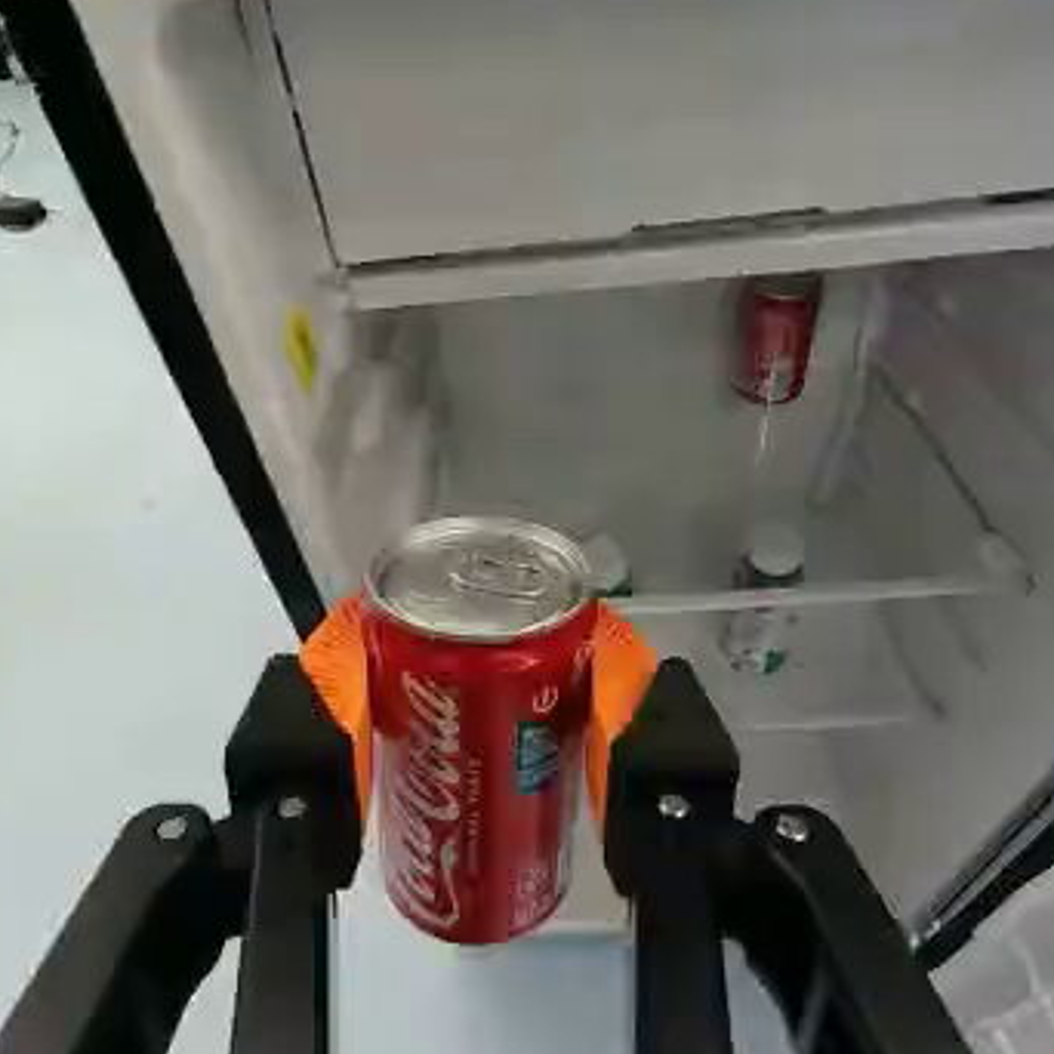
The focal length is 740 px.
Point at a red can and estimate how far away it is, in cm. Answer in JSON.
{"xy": [482, 738], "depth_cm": 15.3}
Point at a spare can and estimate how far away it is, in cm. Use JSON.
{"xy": [781, 337], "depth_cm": 57.8}
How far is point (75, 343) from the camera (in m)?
1.639
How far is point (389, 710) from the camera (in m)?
0.158
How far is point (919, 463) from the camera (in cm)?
58.7
